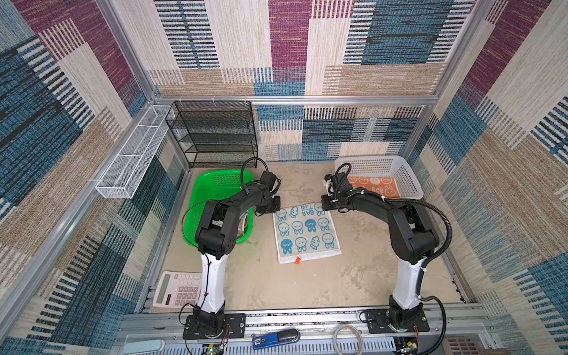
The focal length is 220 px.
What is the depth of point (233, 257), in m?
0.902
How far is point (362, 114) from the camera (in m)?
1.059
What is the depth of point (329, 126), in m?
1.104
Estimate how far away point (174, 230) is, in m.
0.989
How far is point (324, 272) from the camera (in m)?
0.868
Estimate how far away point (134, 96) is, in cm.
85.7
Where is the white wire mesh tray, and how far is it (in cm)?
(123, 176), 71.9 cm
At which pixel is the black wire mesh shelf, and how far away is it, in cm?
(213, 133), 111.6 cm
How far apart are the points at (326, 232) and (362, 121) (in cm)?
56.1
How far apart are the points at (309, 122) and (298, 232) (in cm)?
52.1
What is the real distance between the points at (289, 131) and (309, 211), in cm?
40.8
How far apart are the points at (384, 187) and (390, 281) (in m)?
0.443
